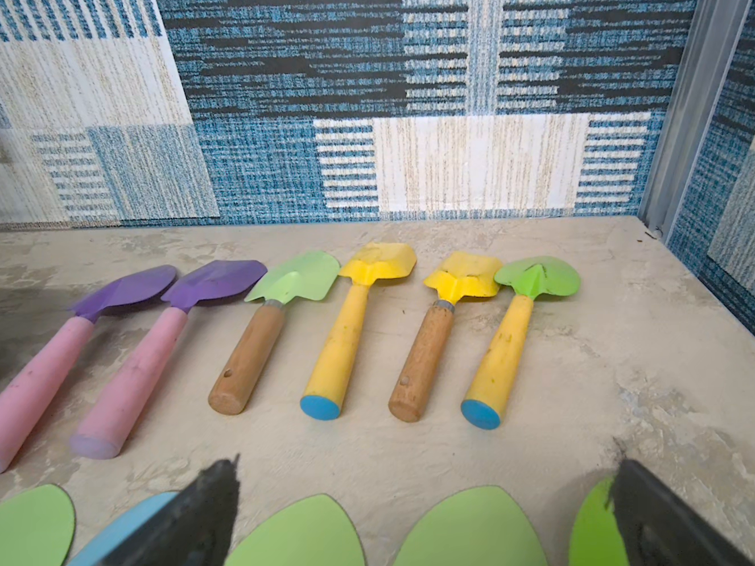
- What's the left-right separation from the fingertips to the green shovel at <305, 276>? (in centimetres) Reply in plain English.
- Lining my fingers up with the green shovel at <305, 276> takes a sideways move of 11.3 cm left.
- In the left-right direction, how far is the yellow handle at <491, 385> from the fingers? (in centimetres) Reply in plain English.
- The off-center distance of the yellow handle at <491, 385> from the gripper centerline is 3.8 cm right.
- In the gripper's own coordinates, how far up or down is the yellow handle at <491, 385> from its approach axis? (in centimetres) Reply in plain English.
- In the gripper's frame, the vertical correction needed to align with the yellow handle at <491, 385> is 7.5 cm down.
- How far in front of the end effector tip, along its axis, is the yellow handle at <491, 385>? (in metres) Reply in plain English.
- To be level with the yellow handle at <491, 385>, the gripper must still advance 0.118 m.
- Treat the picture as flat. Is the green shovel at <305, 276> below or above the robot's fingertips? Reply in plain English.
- In the picture, the green shovel at <305, 276> is above the robot's fingertips.
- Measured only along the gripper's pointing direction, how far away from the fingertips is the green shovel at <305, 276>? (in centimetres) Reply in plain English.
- The fingertips would draw even with the green shovel at <305, 276> after a forward move of 24.6 cm.
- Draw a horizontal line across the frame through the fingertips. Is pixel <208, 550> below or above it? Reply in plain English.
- Pixel <208, 550> appears below the fingertips in the frame.
